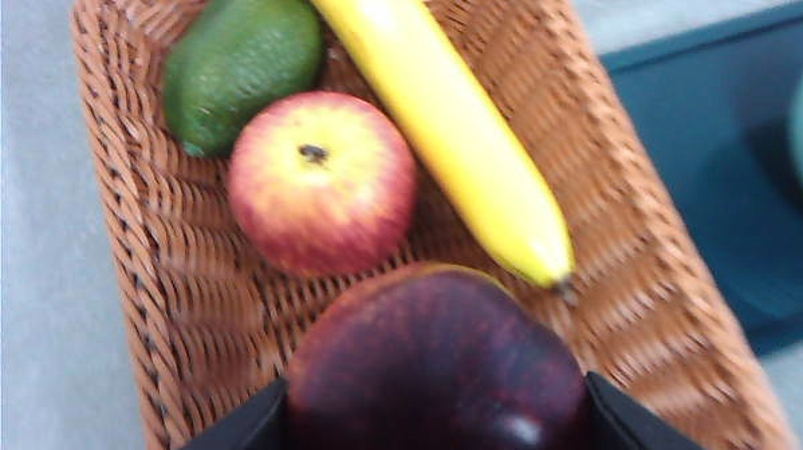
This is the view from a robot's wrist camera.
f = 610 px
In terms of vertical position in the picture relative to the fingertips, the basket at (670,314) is further up.
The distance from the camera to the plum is 9.8 cm.
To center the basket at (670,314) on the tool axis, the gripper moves 8.3 cm right and 3.0 cm down.
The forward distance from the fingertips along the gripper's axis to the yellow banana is 14.9 cm.
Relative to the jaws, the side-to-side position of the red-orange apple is 4.1 cm left.
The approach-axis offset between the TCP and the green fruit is 14.9 cm.
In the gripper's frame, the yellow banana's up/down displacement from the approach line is 4.0 cm up.
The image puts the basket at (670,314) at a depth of 22.2 cm.
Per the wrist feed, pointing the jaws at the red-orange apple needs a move up.
